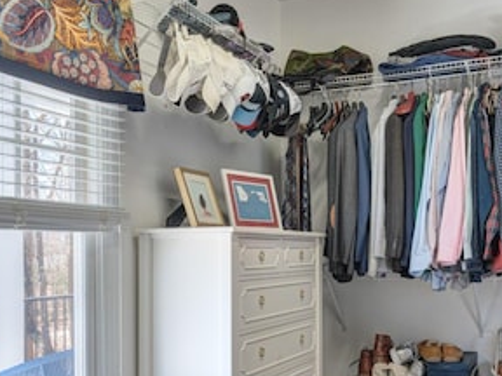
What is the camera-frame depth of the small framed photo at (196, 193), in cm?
241.4
